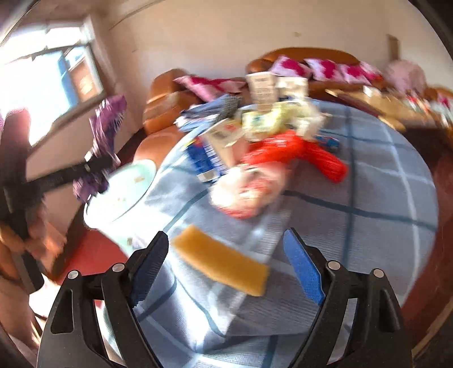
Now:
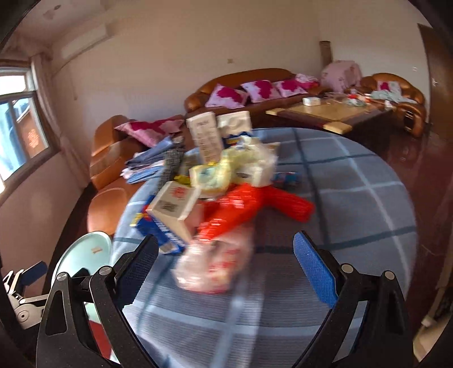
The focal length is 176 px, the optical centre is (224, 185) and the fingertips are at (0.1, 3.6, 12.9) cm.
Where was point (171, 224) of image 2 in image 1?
[218, 150]
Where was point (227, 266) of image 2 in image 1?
[259, 188]
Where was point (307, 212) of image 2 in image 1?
[341, 173]
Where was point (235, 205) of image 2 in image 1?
[277, 143]
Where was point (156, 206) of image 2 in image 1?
[208, 132]
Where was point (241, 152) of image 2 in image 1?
[293, 106]
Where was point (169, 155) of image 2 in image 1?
[227, 101]
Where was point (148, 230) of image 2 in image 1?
[196, 155]
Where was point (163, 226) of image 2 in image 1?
[211, 150]
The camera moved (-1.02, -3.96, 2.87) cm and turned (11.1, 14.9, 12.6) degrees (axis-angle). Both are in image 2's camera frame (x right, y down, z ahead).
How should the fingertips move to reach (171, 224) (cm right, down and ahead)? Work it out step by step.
In image 1: (218, 150)
Lens distortion: too large to triangulate
Depth ~ 19.5 cm
Right of the camera ~ -6.2 cm
Down from the camera ~ 4.6 cm
From the fingertips = (right, down, depth) - fingertips = (-6.2, 4.6, 19.5) - (0.1, 3.6, 12.9) = (-6.3, 1.0, 6.6) cm
Between the fingers? no
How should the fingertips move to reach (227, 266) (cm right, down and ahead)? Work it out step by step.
In image 1: (259, 188)
Lens distortion: too large to triangulate
Depth ~ 16.1 cm
Right of the camera ~ 0.3 cm
Down from the camera ~ 7.9 cm
From the fingertips = (right, down, depth) - fingertips = (0.3, 7.9, 16.1) - (0.1, 3.6, 12.9) = (0.2, 4.3, 3.2) cm
Between the fingers? no
